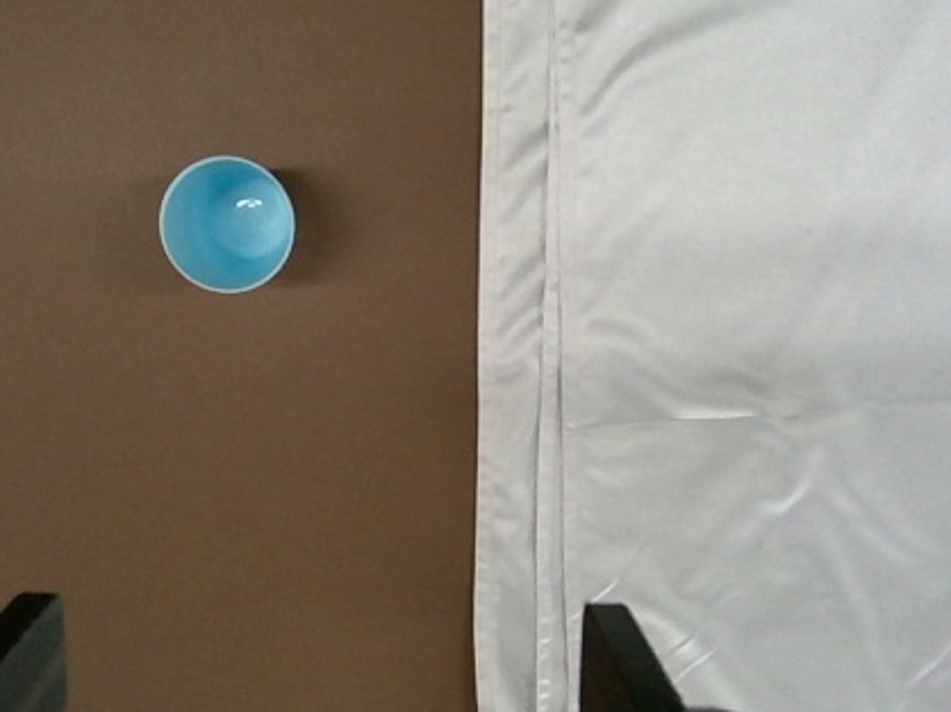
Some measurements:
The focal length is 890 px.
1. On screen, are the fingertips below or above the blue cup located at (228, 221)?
Below.
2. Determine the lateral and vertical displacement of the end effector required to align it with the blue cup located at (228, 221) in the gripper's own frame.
Left 8.9 centimetres and up 8.3 centimetres.
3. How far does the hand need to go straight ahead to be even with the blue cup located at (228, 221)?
41.8 centimetres.
